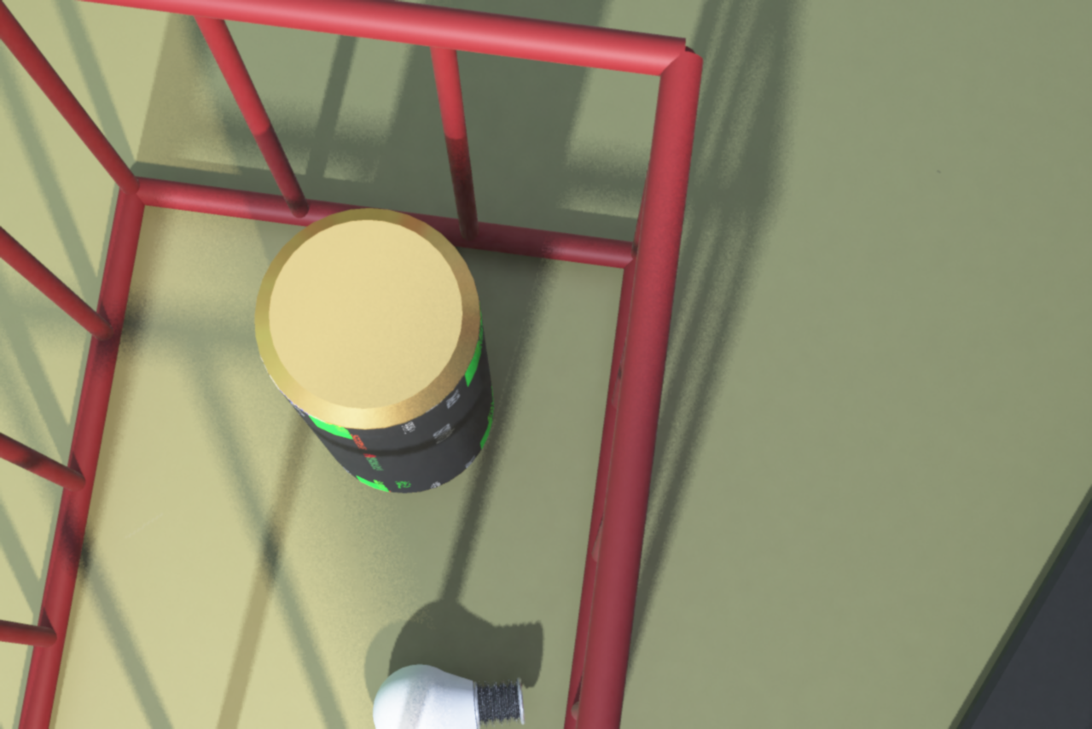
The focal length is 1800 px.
1. Pick the nearer of the can @ 380,347 and the spot at 87,596. Answer in JSON.
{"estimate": "can @ 380,347"}
2. Out of the spot at 352,435 and the bulb @ 443,701, which is closer in? Answer in JSON.
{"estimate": "spot at 352,435"}
3. Compare the depth of the spot at 475,365 and the spot at 531,715. Which is farther? Answer in JSON.
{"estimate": "spot at 531,715"}
4. The spot at 229,349 is how far from the camera in m? Round it. Answer in JSON.
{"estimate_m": 0.55}
5. Give the depth of the spot at 287,313 relative to the camera. I need it in m. Round it. Answer in JSON.
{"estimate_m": 0.42}
6. Measure how far the can @ 380,347 and the bulb @ 443,701 are from each other. I need it in m. Round it. Answer in JSON.
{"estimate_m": 0.14}
7. Checking: how far is the spot at 838,49 from my camera right now in m? Round it. Answer in JSON.
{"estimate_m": 0.57}
